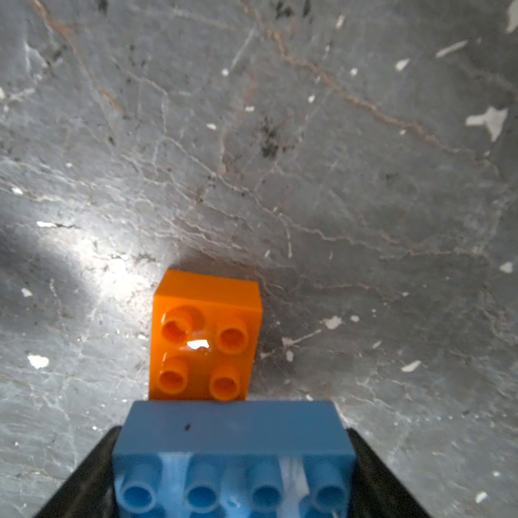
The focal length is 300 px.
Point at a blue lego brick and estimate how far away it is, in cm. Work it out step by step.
Pixel: (229, 470)
Endpoints: (114, 469), (352, 469)
Size in the image = 352 − 114 = 238 px
True size ≈ 6.1 cm
Depth = focal length × true size / size in the image = 300 × 6.1 / 238 = 7.7 cm
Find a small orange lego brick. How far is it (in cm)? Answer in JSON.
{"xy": [208, 310], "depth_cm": 8.8}
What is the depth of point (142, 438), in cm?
7.9
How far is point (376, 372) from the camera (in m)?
0.117
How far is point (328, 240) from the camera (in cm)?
9.9
